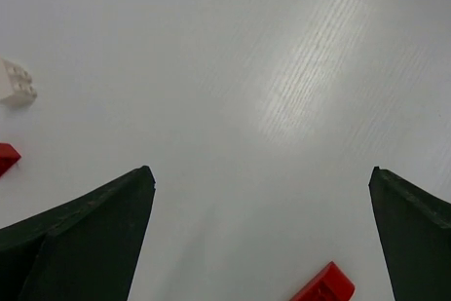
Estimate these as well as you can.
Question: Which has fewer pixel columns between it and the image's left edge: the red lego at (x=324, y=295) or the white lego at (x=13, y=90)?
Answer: The white lego.

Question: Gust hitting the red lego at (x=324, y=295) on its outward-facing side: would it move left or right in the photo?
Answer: Left.

